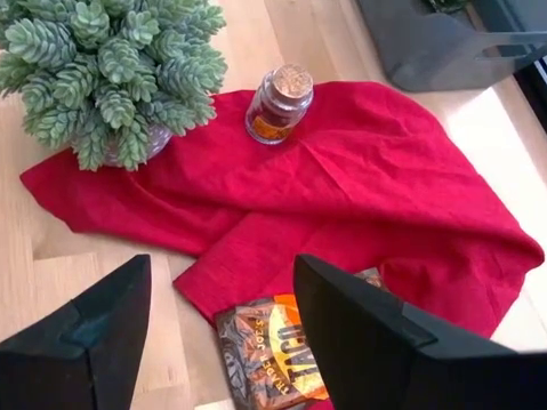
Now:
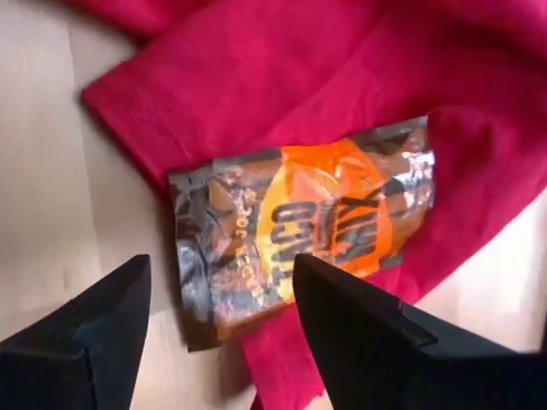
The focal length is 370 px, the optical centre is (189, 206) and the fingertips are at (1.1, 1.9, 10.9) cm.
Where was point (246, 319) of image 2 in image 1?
[277, 405]
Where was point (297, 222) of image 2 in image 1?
[295, 338]
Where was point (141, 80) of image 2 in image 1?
[195, 274]
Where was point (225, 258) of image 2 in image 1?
[254, 362]
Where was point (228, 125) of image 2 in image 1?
[241, 287]
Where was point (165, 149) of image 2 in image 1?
[212, 303]
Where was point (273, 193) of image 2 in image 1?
[274, 321]
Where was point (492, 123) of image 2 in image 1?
[426, 265]
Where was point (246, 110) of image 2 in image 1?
[249, 279]
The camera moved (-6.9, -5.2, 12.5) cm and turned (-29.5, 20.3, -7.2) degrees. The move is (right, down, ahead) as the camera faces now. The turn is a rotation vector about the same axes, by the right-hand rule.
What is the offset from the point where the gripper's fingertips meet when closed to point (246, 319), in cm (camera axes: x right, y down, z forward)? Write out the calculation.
Match in image 1: (277, 405)
Lens distortion: small
Corrected for the turn = (277, 405) rotated by (29.5, -20.3, 7.2) degrees = (128, 196)
Disparity in y = 196 - 319 = -123 px
Pixels from centre = 196 - 206 = -10 px
Depth = (focal length * move down - pixels from centre * move ahead) / disparity = (370 * (-5.2) - (-10) * 12.5) / (-123) = (-1924 - (-125)) / (-123) = -1799 / (-123) = 14.6 cm
Right of the camera = (x - centre x) * depth / focal length = (246 - 189) * 14.6 / 370 = 2.2 cm
Down from the camera = (y - centre y) * depth / focal length = (319 - 206) * 14.6 / 370 = 4.5 cm
Offset = (right, down, depth) - fingertips = (2.2, 4.5, 14.6) - (1.1, 1.9, 10.9) = (1.1, 2.6, 3.7) cm
Between the fingers? no
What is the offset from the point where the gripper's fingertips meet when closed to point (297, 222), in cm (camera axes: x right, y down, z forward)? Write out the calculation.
Match in image 1: (295, 338)
Lens distortion: small
Corrected for the turn = (295, 338) rotated by (29.5, -20.3, 7.2) degrees = (153, 142)
Disparity in x = 153 - 297 = -144 px
Pixels from centre = 153 - 189 = -36 px
Depth = (focal length * move right - pixels from centre * move ahead) / disparity = (370 * (-6.9) - (-36) * 12.5) / (-144) = (-2553 - (-450)) / (-144) = -2103 / (-144) = 14.6 cm
Right of the camera = (x - centre x) * depth / focal length = (297 - 189) * 14.6 / 370 = 4.3 cm
Down from the camera = (y - centre y) * depth / focal length = (222 - 206) * 14.6 / 370 = 0.6 cm
Offset = (right, down, depth) - fingertips = (4.3, 0.6, 14.6) - (1.1, 1.9, 10.9) = (3.2, -1.3, 3.7) cm
Between the fingers? no
